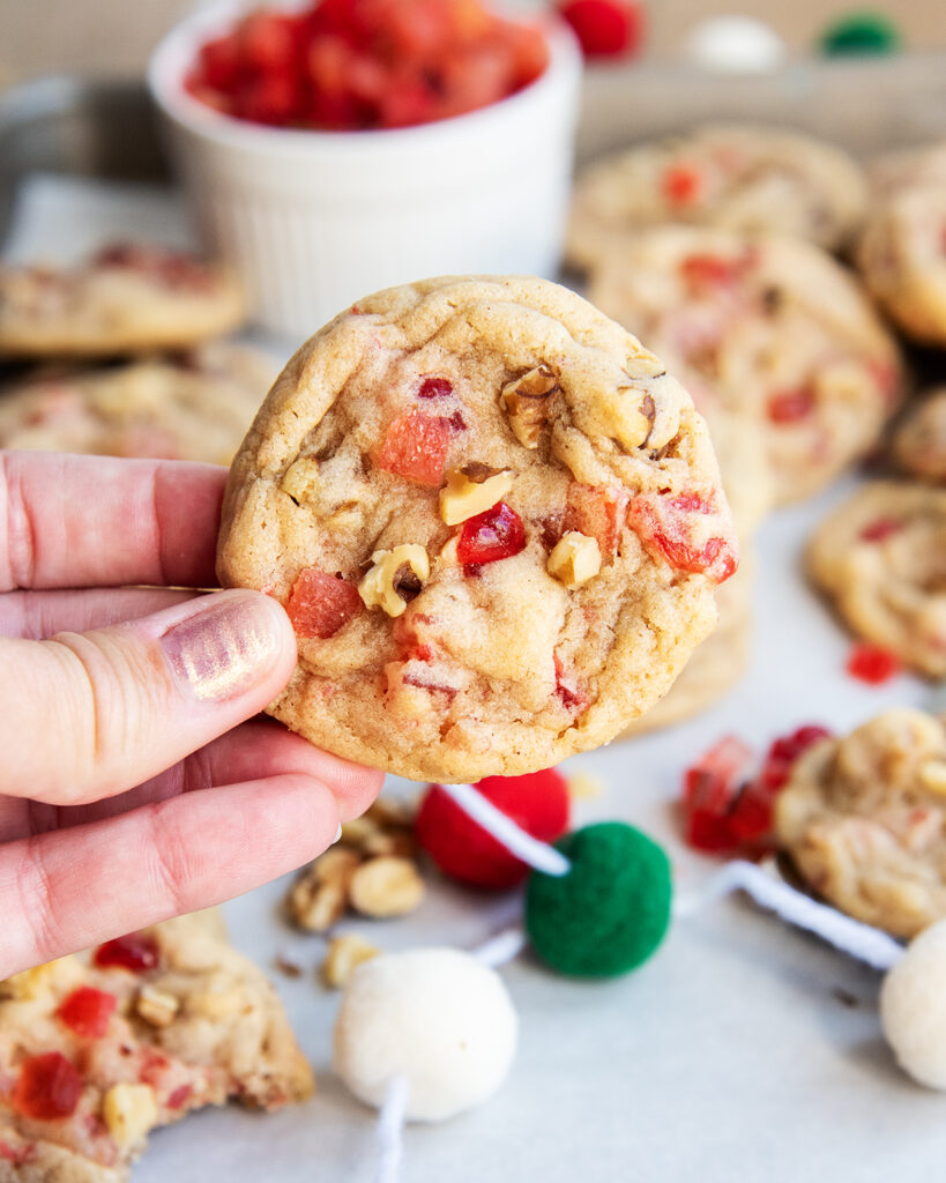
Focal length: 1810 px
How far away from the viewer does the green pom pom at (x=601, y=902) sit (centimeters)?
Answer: 28 cm.
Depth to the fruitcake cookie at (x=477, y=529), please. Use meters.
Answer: 0.24 m.
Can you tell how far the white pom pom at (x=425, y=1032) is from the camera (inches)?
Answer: 10 in.
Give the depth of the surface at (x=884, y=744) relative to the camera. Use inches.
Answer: 12 in.
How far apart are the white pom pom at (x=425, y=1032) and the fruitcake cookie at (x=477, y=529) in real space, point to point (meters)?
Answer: 0.08 m.
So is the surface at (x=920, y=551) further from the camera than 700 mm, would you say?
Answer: No.
